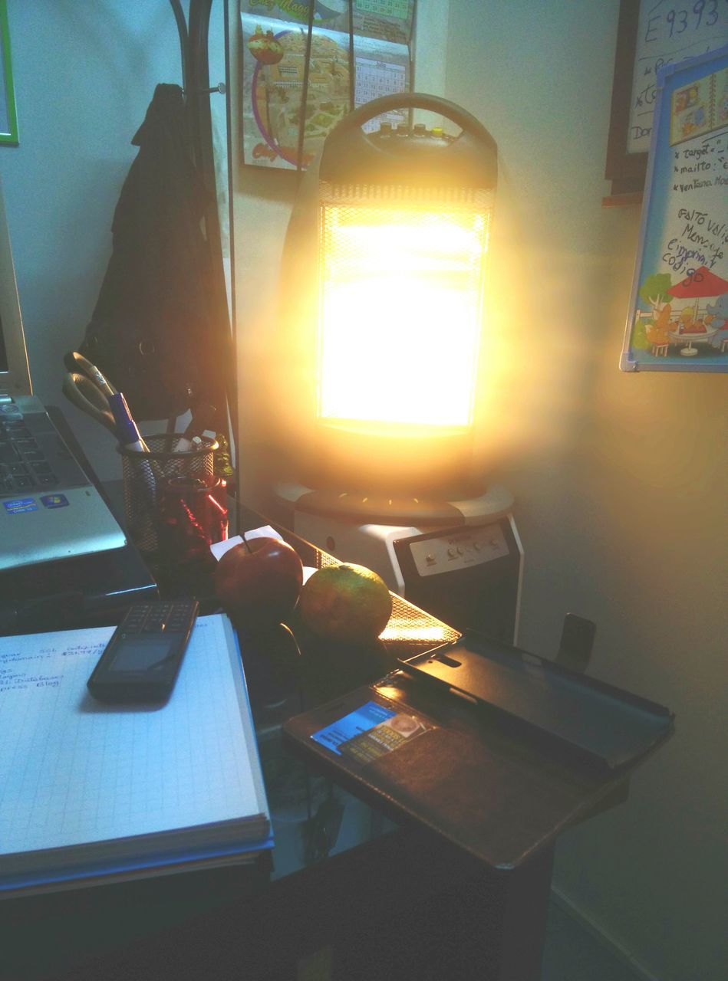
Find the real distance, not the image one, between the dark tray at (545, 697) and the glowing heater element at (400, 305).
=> 57.3 centimeters
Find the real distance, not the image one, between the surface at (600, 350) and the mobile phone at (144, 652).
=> 77.4 centimeters
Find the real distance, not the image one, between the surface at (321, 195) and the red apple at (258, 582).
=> 52.8 centimeters
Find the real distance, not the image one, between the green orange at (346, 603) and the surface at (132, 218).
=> 59.4 centimeters
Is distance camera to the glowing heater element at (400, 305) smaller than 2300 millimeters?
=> yep
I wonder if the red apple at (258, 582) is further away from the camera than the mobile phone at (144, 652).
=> yep
